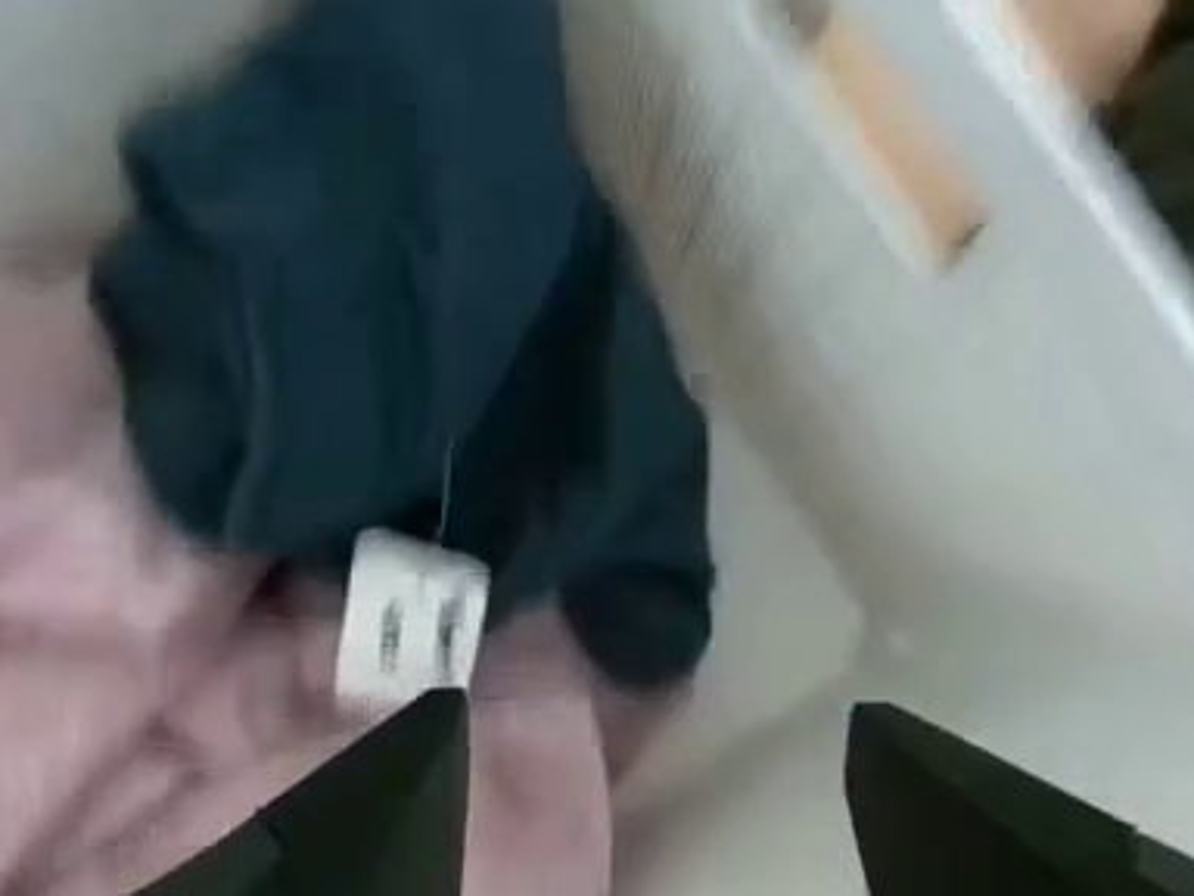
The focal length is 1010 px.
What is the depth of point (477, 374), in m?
0.25
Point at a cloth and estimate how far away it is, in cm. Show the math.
Position in the image: (374, 309)
Edge pixels: (144, 468), (641, 288)
Span in the image = √((641 - 144)² + (468 - 288)²) = 529 px
Physical span ≈ 13.2 cm
Distance from the camera = focal length × physical span / span in the image = 1010 × 13.2 / 529 = 25.2 cm
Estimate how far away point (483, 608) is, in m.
0.26
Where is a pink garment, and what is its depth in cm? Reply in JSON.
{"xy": [38, 686], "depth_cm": 25.1}
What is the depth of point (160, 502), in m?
0.24
